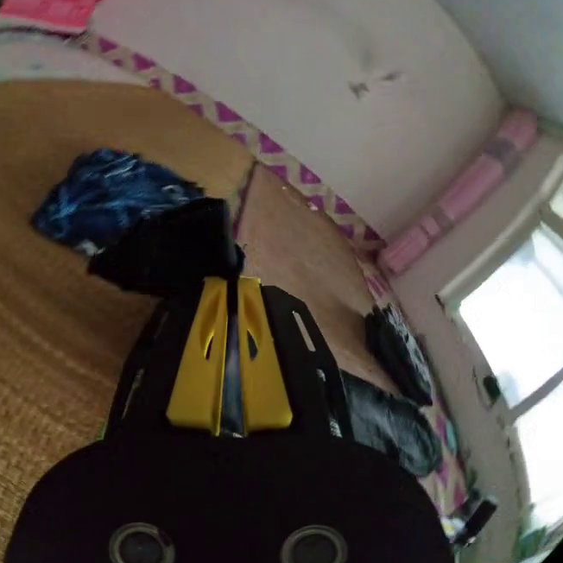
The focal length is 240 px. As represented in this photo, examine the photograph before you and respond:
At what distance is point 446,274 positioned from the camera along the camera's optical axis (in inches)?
69.29

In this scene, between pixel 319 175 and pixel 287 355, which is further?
pixel 319 175

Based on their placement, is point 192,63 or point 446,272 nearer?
point 192,63

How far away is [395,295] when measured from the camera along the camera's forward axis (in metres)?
1.99

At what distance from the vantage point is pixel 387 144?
1758 millimetres

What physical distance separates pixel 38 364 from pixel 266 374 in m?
0.28

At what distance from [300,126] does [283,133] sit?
139 millimetres

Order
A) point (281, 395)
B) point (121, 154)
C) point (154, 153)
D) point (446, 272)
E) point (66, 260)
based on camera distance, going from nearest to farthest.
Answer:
point (281, 395), point (66, 260), point (121, 154), point (154, 153), point (446, 272)

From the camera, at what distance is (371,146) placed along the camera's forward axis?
1.77 m

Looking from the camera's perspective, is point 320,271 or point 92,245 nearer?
point 92,245

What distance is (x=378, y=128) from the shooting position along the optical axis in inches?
65.99

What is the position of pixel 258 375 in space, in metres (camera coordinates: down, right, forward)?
(0.030, -0.007, 0.075)

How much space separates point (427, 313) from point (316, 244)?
116.1 cm

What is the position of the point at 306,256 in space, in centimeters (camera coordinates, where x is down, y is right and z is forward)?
(-10.7, 11.0, 104.1)

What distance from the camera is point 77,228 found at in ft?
0.94

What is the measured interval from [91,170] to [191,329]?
1.630 ft

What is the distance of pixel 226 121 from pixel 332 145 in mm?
843

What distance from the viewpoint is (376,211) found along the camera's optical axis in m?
2.14

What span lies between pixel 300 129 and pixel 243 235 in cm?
141.1

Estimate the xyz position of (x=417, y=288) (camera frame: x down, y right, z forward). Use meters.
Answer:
(0.066, 1.142, 1.914)

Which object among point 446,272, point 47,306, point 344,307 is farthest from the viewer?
point 446,272

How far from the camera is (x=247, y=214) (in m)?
0.87

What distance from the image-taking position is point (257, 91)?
57.71 inches
